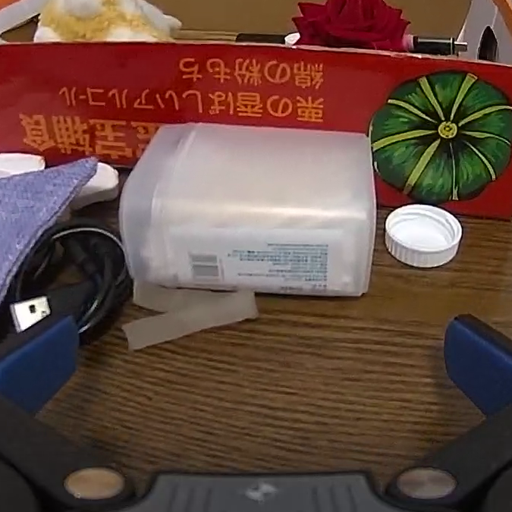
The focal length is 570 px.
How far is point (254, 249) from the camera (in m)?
0.180
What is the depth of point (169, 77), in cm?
22.8
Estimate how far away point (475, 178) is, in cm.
21.9
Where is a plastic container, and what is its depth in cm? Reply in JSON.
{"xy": [271, 211], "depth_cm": 17.7}
